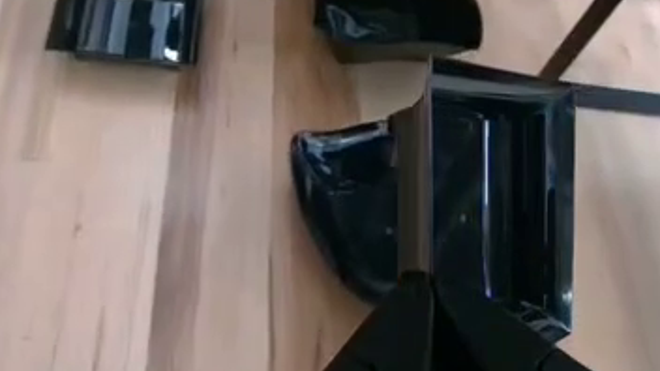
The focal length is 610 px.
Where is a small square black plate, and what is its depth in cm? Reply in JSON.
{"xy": [132, 0], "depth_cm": 28.4}
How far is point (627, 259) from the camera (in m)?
0.302
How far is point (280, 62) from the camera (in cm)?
30.1
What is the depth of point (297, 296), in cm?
24.5
